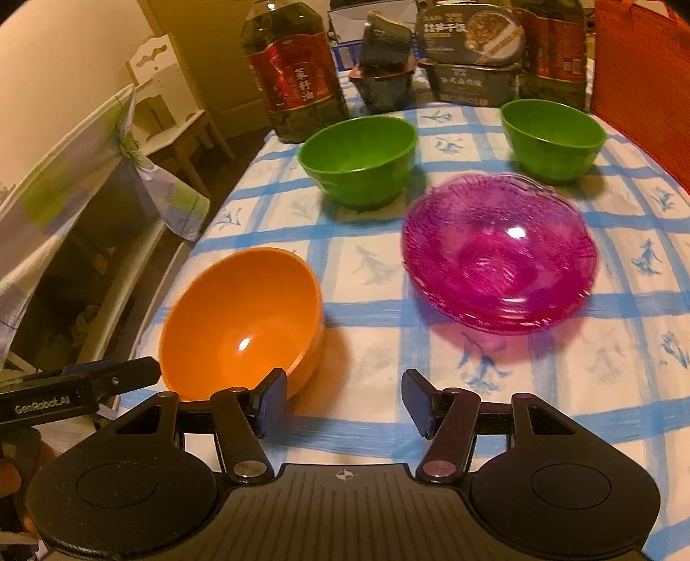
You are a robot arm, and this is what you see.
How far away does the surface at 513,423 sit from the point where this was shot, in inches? 2.8 inches
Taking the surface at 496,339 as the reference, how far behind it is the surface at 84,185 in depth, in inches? 11.0 inches
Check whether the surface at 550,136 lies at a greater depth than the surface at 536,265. yes
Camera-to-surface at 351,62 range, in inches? 31.9 inches
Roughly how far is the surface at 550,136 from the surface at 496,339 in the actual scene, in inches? 13.4 inches
